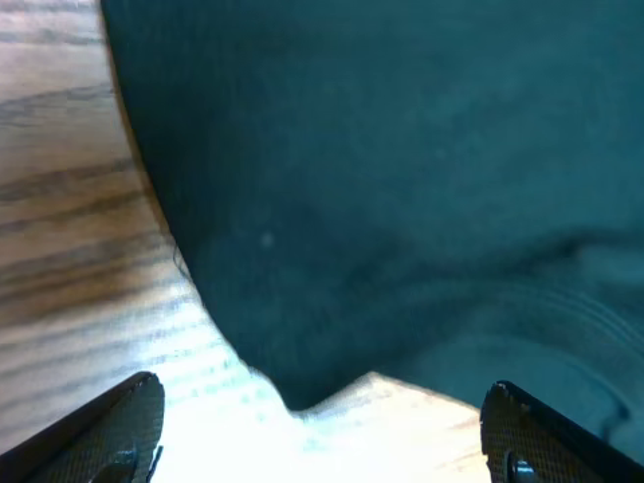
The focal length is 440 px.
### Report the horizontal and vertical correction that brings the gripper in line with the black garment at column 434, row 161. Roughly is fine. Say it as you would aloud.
Thirty-six millimetres right, thirty-three millimetres up.

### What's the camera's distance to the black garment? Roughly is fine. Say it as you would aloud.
One hundred forty-two millimetres.

